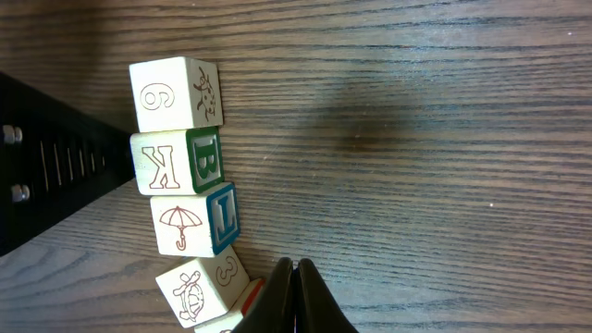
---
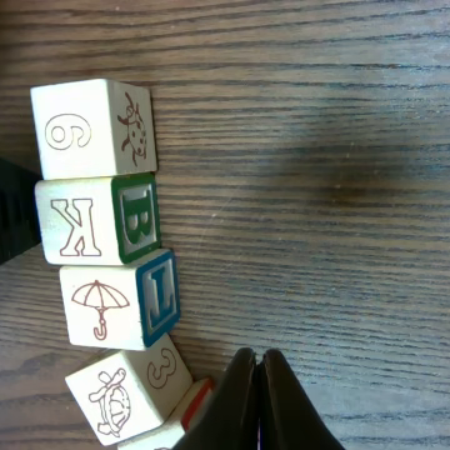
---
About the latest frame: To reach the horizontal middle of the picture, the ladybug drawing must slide right.
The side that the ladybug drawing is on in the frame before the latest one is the left.
